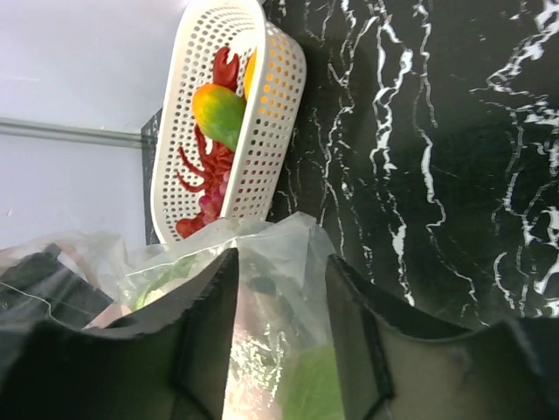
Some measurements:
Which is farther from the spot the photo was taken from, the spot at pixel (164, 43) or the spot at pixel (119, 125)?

spot at pixel (119, 125)

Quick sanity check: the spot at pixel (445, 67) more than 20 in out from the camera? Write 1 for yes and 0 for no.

0

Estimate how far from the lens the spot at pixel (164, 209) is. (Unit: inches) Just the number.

22.8

